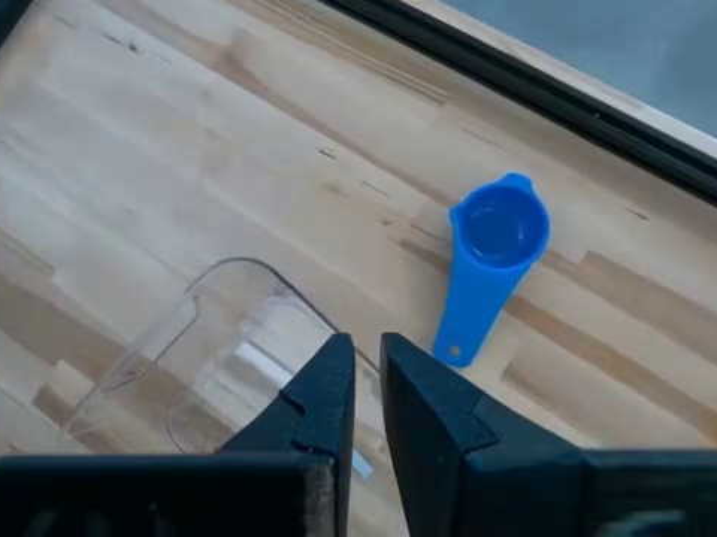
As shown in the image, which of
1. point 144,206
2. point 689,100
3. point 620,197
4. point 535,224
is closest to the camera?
point 535,224

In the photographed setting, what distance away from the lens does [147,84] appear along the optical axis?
401mm

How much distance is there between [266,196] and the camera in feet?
1.25

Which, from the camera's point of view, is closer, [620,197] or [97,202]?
[620,197]

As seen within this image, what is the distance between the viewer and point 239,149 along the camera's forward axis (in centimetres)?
38.8

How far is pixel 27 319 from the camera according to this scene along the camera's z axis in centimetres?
38.3

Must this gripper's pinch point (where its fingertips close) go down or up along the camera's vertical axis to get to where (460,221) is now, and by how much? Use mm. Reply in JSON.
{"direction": "up", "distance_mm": 51}

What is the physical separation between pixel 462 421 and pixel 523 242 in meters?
0.30

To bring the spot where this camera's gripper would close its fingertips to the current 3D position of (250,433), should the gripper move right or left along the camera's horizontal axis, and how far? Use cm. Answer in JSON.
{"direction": "left", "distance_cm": 1.7}

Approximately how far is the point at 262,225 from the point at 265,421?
0.33m

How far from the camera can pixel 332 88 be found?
389mm

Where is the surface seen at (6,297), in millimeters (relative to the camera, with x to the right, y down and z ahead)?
(-298, 25, 387)

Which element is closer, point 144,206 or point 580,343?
point 580,343

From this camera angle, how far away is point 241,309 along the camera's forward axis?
1.220ft

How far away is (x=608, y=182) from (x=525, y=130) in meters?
0.07

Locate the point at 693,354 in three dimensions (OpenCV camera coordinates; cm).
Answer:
(22.9, 5.9, 34.6)

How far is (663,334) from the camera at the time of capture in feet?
1.15

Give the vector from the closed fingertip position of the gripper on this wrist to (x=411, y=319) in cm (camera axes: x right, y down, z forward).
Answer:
(3.6, 1.9, 25.3)

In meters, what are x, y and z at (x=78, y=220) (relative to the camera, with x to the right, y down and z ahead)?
(-0.237, -0.041, 0.391)

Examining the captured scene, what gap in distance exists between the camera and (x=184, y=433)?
14.28 inches

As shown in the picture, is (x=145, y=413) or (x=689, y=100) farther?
(x=689, y=100)

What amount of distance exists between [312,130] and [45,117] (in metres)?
0.24

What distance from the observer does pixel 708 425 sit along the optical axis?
13.39 inches

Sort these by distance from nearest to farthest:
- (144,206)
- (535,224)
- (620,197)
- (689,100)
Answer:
(535,224) < (620,197) < (144,206) < (689,100)

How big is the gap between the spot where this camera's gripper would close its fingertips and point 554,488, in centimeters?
6.8

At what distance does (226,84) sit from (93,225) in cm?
16.3

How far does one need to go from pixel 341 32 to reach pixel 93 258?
0.908 ft
